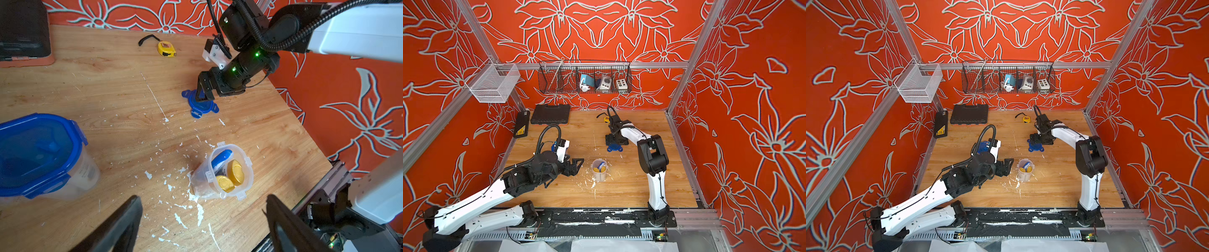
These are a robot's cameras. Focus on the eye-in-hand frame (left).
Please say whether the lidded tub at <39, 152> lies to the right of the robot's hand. No
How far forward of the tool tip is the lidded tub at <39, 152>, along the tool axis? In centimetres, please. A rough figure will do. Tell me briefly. Roughly 6 cm ahead of the tips.
